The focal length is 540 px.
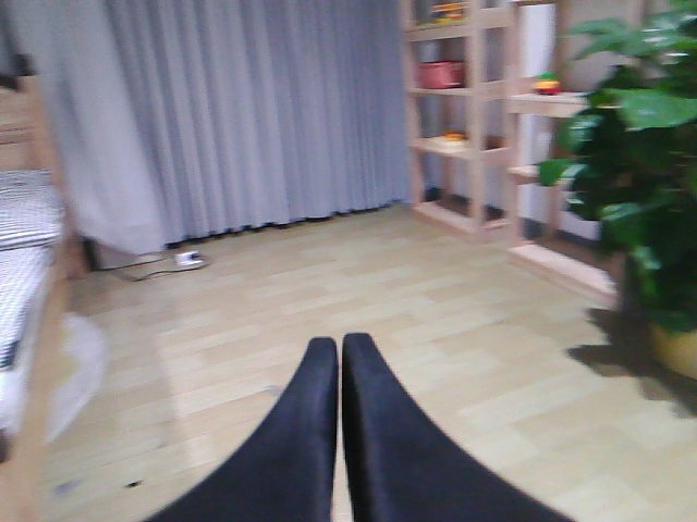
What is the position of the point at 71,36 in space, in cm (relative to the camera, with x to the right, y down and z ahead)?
(-127.6, -96.8, 260.3)

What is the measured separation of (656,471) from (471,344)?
59.2 cm

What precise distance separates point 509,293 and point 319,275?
83.5 cm

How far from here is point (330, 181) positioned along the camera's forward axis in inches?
128.44

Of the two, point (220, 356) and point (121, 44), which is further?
point (121, 44)

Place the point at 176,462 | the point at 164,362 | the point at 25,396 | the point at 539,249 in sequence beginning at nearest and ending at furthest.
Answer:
the point at 25,396
the point at 176,462
the point at 164,362
the point at 539,249

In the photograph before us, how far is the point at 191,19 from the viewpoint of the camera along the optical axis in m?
2.912

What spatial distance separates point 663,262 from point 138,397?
1.529 meters

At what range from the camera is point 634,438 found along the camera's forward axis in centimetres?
146.9

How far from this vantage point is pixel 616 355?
72.91 inches

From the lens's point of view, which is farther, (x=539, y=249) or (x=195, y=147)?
(x=195, y=147)

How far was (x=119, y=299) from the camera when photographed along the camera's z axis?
232.2 cm

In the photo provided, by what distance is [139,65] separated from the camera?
2862 millimetres

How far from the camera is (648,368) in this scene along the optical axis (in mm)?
1765

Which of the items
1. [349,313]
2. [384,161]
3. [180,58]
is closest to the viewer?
[349,313]

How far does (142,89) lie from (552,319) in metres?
2.316

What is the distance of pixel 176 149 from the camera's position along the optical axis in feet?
9.884

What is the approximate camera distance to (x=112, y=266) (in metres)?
2.698

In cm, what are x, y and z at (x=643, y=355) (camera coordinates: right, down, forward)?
(102.6, 39.5, 183.7)

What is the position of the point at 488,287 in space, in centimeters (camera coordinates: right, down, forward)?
(59.8, 19.8, 215.6)

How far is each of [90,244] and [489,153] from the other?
213.7 cm

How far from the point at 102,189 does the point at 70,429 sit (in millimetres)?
1468
